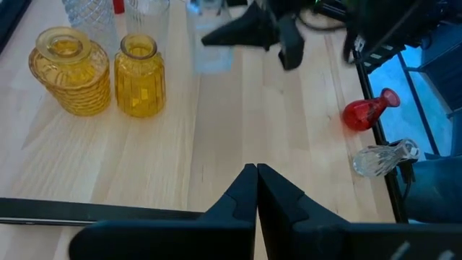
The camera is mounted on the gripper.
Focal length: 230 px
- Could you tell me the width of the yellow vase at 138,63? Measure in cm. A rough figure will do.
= 5
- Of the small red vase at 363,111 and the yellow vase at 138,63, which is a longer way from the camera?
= small red vase
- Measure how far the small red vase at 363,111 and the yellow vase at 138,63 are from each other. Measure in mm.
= 455
